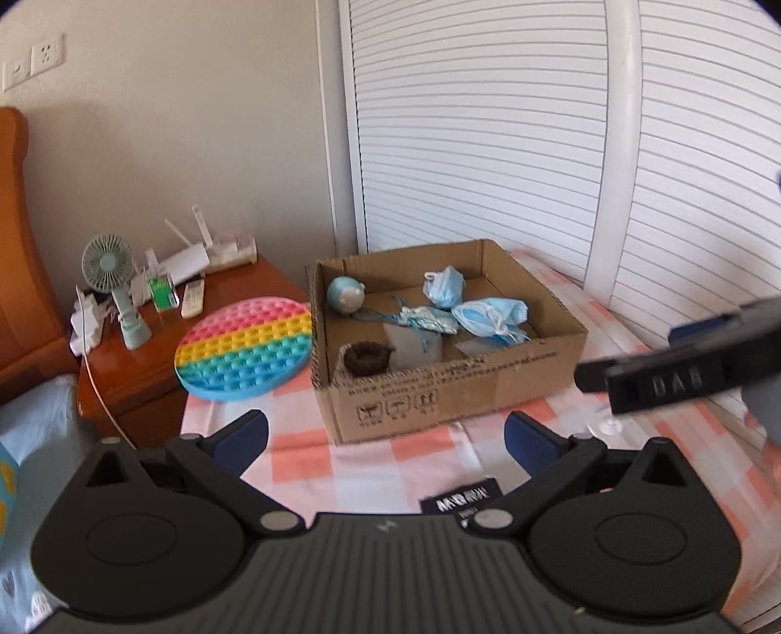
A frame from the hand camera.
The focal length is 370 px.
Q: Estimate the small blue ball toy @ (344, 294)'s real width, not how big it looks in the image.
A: ~4.7 cm
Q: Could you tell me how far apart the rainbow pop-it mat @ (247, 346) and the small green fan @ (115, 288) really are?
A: ~33.6 cm
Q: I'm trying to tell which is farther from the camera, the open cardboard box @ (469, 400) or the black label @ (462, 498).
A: the open cardboard box
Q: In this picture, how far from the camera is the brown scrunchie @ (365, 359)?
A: ~38.0 cm
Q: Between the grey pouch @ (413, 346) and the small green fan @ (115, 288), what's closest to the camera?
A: the grey pouch
